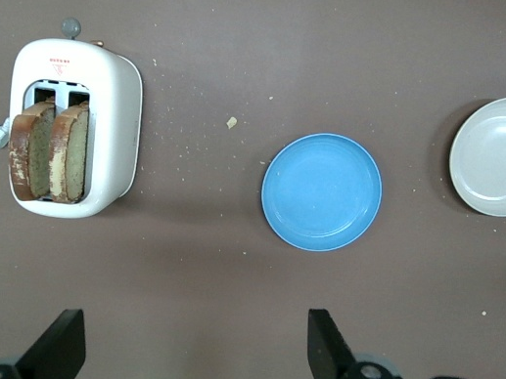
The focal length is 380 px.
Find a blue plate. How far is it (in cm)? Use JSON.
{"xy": [323, 191], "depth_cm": 63.8}
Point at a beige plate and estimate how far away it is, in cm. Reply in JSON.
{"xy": [494, 156], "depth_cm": 62.9}
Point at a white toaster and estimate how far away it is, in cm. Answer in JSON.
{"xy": [106, 131], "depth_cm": 46.4}
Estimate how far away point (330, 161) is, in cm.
62.9
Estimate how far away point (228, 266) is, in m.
0.663
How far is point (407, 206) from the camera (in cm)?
65.1
